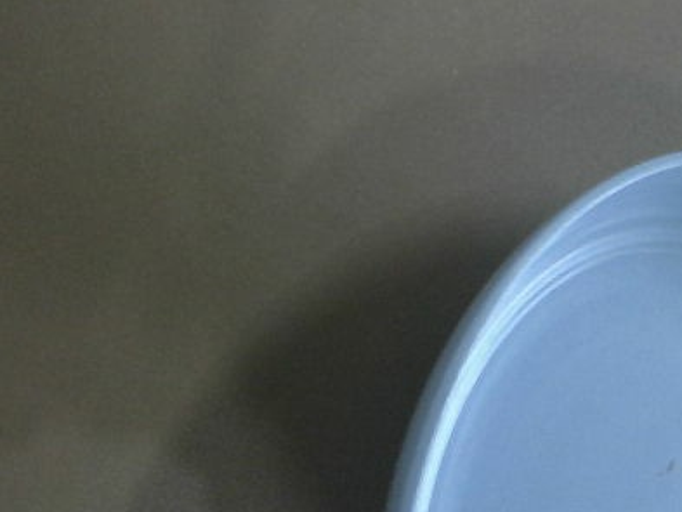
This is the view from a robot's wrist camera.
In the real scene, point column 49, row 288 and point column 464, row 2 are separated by 0.120 m, point to point.
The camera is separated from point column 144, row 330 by 0.181 m.
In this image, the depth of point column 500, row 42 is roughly 0.204 m.
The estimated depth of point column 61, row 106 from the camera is 0.166 m.
